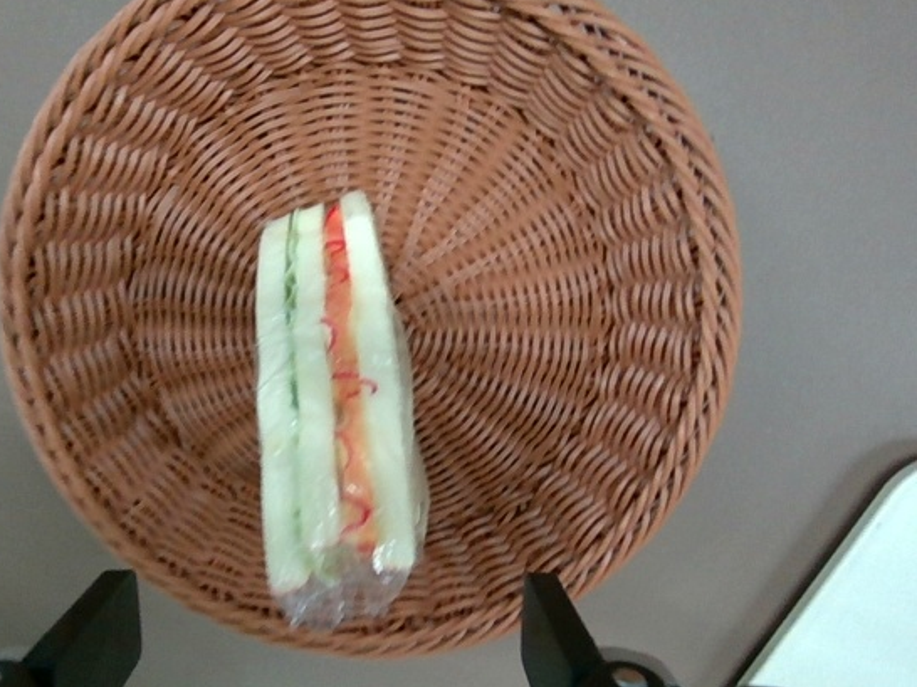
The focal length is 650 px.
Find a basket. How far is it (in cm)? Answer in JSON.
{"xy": [531, 158], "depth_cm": 27.6}
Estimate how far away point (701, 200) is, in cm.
23.1
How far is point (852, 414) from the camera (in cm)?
31.2
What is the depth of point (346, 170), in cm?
27.9
